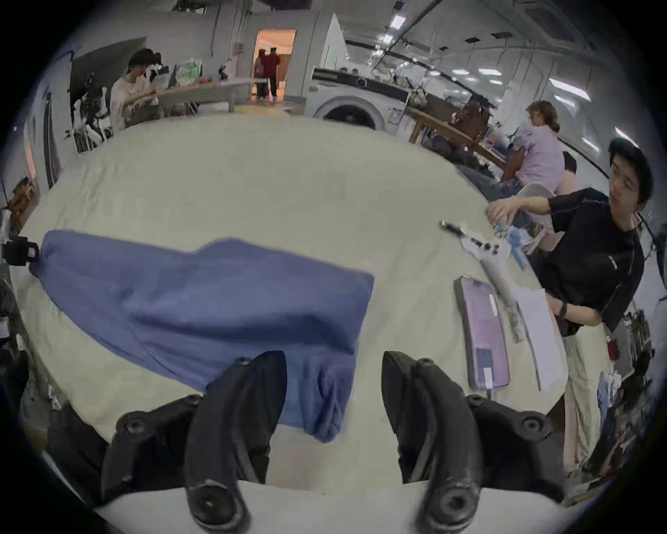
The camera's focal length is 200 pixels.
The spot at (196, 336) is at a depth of 0.141 metres.
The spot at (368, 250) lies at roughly 0.255 metres from the camera.
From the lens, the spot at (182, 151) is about 0.350 metres away.
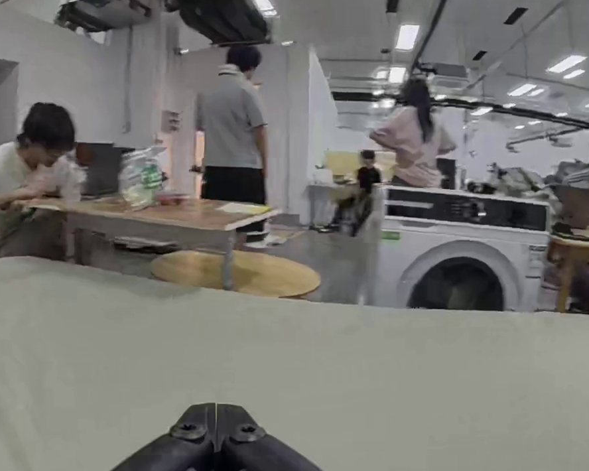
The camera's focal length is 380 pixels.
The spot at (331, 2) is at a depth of 6.959 metres.
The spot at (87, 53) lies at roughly 4.810 metres from the camera.
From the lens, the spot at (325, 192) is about 6.337 metres away.
